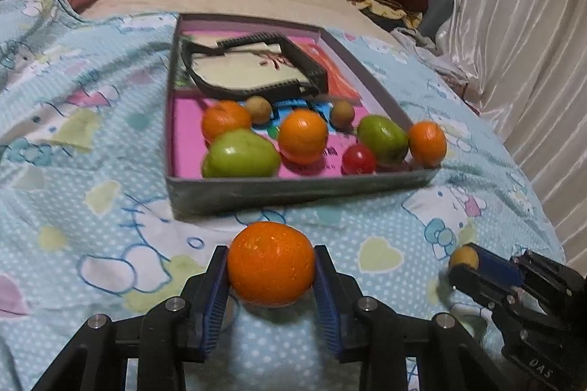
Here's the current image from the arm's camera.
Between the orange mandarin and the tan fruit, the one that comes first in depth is the orange mandarin.
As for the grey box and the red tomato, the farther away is the red tomato.
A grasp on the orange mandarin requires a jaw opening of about 1.4 inches.
